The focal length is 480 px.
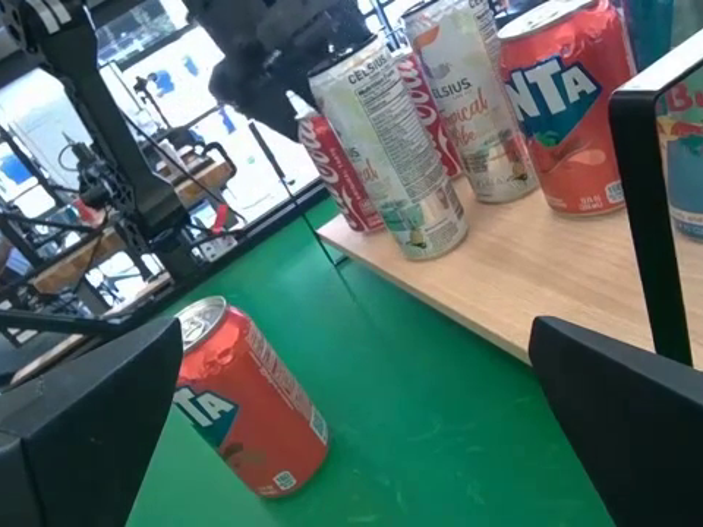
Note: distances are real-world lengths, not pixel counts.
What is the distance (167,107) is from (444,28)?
10.220ft

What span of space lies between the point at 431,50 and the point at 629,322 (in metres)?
0.21

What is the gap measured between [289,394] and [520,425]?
0.433ft

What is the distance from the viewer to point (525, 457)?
0.25m

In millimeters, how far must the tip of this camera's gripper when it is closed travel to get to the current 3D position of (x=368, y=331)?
298

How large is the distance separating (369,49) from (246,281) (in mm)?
388

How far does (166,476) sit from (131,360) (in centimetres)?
34.7

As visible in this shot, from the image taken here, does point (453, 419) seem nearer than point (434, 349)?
Yes

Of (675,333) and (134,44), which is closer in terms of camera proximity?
(675,333)

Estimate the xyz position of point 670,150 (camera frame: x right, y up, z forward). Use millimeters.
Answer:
(149, 53, 231)

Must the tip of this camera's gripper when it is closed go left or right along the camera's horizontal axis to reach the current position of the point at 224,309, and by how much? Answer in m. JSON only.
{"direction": "left", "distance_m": 0.075}

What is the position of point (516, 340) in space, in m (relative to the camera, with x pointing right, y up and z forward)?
(0.086, -0.040, 0.256)

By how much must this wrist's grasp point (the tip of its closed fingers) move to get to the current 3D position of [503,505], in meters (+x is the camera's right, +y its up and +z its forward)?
(0.070, -0.099, 0.124)

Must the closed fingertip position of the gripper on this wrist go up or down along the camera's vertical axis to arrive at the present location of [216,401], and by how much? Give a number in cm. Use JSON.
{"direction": "down", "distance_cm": 5.6}

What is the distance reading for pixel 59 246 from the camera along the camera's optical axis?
1631 mm

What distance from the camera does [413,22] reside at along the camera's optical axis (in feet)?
1.04

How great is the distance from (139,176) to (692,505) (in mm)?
653

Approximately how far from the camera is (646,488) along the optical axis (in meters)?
0.08

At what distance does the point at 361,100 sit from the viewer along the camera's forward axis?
0.977 ft

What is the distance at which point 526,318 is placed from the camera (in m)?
0.27

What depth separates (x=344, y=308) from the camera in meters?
0.45

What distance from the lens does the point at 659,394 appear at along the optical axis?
7.8cm

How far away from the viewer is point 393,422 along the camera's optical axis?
1.019 feet

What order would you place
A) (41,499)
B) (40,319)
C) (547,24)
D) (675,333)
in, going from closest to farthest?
1. (41,499)
2. (675,333)
3. (547,24)
4. (40,319)

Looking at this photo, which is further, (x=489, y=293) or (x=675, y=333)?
(x=489, y=293)

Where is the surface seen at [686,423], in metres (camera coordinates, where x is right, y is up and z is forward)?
(0.050, -0.024, 0.074)

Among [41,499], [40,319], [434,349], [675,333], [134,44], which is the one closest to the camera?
[41,499]
